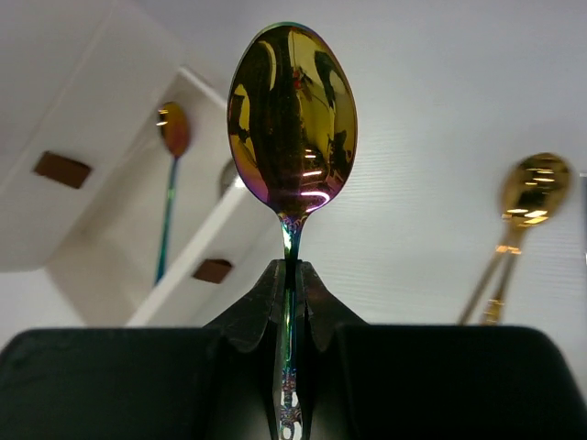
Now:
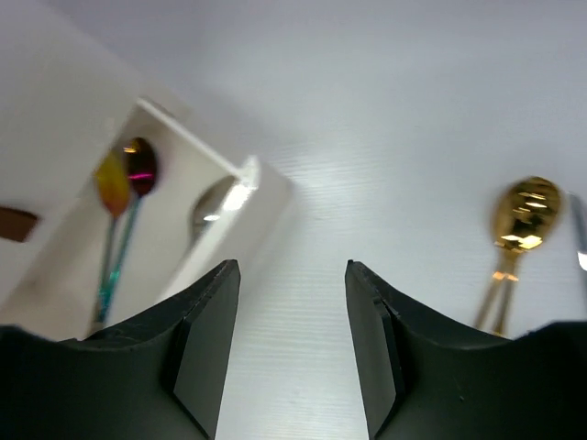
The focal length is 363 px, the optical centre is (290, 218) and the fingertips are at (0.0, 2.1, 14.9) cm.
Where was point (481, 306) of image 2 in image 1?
[481, 278]
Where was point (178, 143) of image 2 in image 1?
[212, 110]
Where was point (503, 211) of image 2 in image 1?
[511, 185]
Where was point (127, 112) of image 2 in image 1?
[168, 79]
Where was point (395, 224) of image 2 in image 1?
[409, 193]
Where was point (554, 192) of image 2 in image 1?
[562, 168]
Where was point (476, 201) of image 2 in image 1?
[486, 174]
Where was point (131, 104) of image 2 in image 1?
[173, 73]
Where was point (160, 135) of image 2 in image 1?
[195, 102]
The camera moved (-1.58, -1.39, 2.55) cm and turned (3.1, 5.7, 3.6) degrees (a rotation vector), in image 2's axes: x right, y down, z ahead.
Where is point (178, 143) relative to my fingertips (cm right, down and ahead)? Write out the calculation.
In image 1: (212, 110)
Lens distortion: small
Corrected for the turn = (212, 110) rotated by (-3.1, -5.7, -3.6) degrees = (169, 135)
Shift in x = 169 - 178 = -9 px, too small to triangulate
Depth ≈ 34.1 cm
Right of the camera = (x - centre x) * depth / focal length = (178 - 290) * 34.1 / 363 = -10.5 cm
Down from the camera = (y - centre y) * depth / focal length = (143 - 218) * 34.1 / 363 = -7.0 cm
From the fingertips = (right, down, depth) - fingertips = (-10.5, -7.0, 34.1) - (0.0, 2.1, 14.9) = (-10.5, -9.1, 19.2) cm
Between the fingers? no
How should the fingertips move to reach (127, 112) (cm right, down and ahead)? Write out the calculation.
In image 1: (168, 79)
Lens distortion: small
Corrected for the turn = (168, 79) rotated by (-3.1, -5.7, -3.6) degrees = (121, 105)
Shift in y = 105 - 112 = -7 px, too small to triangulate
Depth ≈ 27.5 cm
Right of the camera ≈ -12.5 cm
Down from the camera ≈ -8.2 cm
From the fingertips = (right, down, depth) - fingertips = (-12.5, -8.2, 27.5) - (0.0, 2.1, 14.9) = (-12.5, -10.3, 12.6) cm
Between the fingers? no
